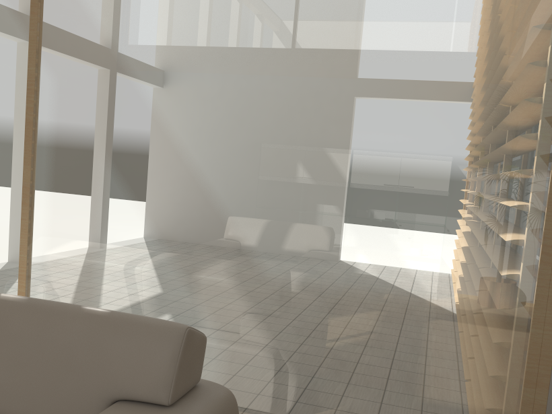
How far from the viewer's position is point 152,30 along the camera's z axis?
9.67ft

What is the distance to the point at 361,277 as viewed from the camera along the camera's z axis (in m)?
2.72

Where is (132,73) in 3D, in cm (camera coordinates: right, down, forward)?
(-71, -67, 298)

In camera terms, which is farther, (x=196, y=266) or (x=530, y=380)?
(x=196, y=266)

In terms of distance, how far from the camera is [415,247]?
2.65m

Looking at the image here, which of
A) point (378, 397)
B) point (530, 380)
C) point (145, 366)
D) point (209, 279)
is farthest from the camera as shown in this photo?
point (209, 279)

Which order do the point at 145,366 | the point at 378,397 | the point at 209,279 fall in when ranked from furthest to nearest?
the point at 209,279
the point at 378,397
the point at 145,366

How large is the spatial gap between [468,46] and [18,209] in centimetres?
241

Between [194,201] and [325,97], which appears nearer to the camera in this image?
[325,97]

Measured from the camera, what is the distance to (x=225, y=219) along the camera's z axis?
9.46ft

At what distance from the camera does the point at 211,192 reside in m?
2.90

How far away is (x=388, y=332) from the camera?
270 cm

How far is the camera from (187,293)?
9.68 feet

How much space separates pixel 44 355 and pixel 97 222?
40.6 inches

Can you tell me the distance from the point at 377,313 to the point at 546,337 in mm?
699

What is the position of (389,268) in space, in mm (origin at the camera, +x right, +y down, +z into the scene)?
(508, 275, 2687)

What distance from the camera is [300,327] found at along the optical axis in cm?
281

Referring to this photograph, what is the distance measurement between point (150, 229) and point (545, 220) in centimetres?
182

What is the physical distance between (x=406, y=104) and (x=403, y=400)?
52.1 inches

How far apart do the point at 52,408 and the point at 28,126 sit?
1.65m

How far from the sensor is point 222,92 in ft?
9.39

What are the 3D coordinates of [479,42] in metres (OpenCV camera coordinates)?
(0.85, -0.69, 2.56)

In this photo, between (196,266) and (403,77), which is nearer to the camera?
(403,77)
